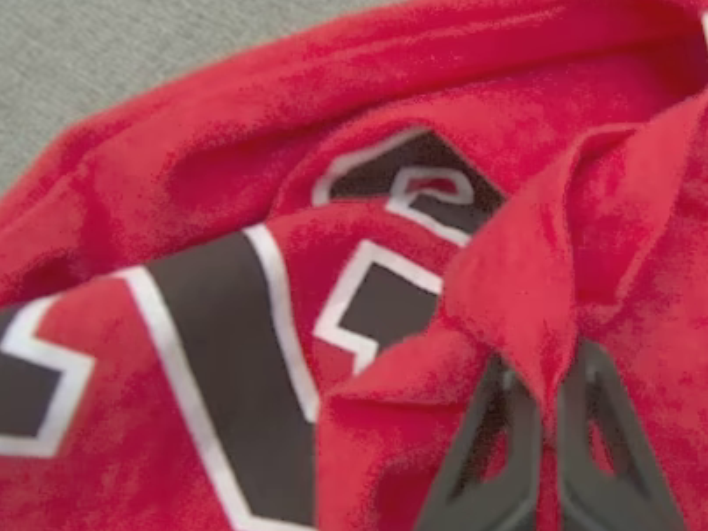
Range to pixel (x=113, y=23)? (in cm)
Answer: 23.7 cm
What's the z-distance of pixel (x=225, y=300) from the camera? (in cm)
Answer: 11.6 cm
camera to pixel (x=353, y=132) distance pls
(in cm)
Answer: 12.1 cm
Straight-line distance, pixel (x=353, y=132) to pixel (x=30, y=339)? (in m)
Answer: 0.047 m
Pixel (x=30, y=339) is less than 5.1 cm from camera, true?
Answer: no
